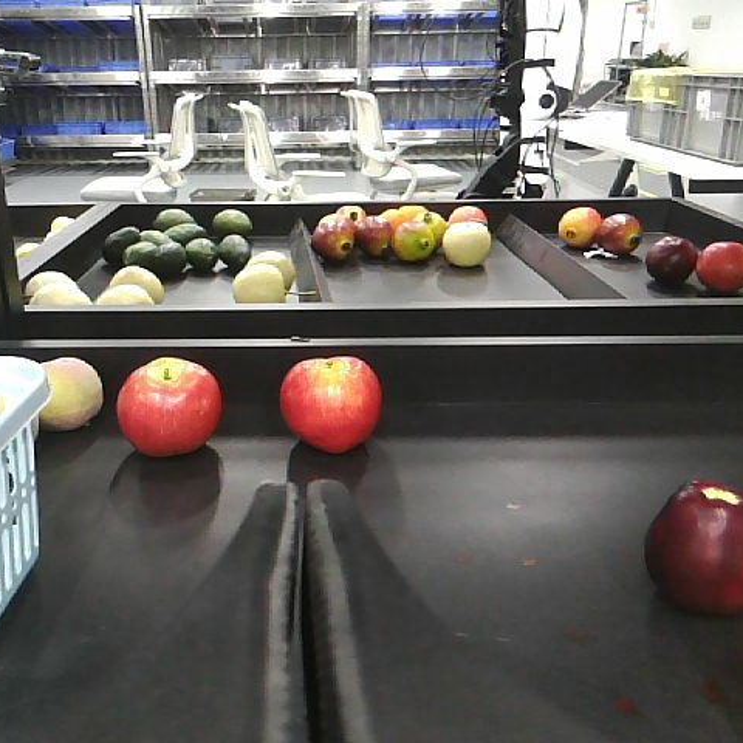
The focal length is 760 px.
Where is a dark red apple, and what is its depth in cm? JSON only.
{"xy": [708, 545], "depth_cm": 49.0}
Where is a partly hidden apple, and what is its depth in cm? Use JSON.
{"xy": [728, 263], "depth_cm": 113.4}
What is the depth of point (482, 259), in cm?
134.3
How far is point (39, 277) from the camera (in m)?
1.051
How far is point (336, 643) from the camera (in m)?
0.073
